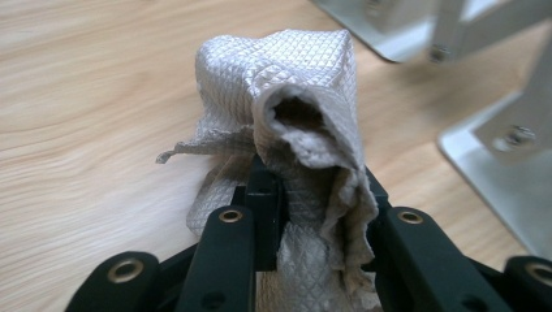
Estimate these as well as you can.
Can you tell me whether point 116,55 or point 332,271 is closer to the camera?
point 332,271
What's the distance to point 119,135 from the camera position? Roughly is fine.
14 cm
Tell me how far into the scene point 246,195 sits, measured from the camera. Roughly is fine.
7 cm
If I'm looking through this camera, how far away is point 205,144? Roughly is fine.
10 cm
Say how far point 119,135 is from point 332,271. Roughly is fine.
12 cm
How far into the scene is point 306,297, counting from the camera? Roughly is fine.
8 cm
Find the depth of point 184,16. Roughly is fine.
19 cm
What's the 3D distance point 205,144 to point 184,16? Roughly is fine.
13 cm
